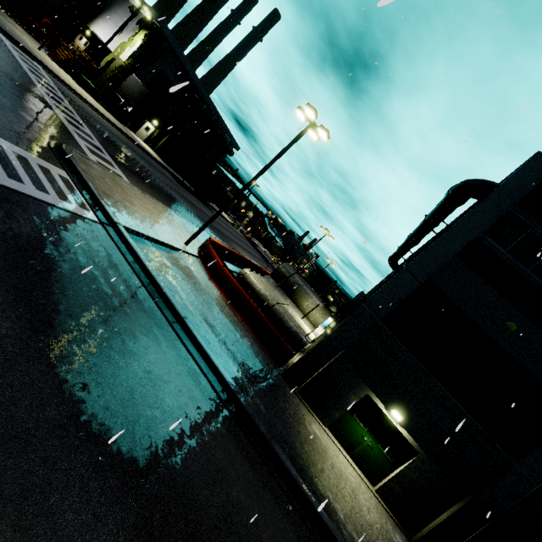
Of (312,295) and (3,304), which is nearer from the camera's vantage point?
(3,304)

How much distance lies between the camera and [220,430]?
6715mm

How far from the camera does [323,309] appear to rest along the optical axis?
810 inches

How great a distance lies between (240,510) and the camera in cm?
545

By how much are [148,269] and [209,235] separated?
15.7 meters

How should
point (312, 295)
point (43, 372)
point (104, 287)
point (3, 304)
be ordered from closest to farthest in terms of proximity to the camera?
point (43, 372)
point (3, 304)
point (104, 287)
point (312, 295)

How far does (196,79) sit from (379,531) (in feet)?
140

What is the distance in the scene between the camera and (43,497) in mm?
3258

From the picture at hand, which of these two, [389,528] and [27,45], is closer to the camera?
[389,528]

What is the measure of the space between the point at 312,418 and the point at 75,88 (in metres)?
32.6

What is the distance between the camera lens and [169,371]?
22.3 feet

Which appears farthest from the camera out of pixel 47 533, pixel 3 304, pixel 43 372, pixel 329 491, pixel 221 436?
pixel 329 491

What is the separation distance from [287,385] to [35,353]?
10152mm

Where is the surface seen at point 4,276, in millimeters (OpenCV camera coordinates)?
(-4933, 102, 5020)

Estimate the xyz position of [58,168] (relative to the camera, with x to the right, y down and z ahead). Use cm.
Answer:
(-801, -389, 1023)

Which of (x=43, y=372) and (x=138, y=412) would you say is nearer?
(x=43, y=372)

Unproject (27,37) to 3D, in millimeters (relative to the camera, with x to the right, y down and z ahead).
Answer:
(-21970, -21053, 24453)

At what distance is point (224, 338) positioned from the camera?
37.5 ft

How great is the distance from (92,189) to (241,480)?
11032mm

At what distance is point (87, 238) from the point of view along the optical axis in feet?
27.1

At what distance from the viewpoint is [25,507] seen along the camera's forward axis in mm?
3076

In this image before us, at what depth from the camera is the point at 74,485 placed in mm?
3576

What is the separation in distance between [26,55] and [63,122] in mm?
10687
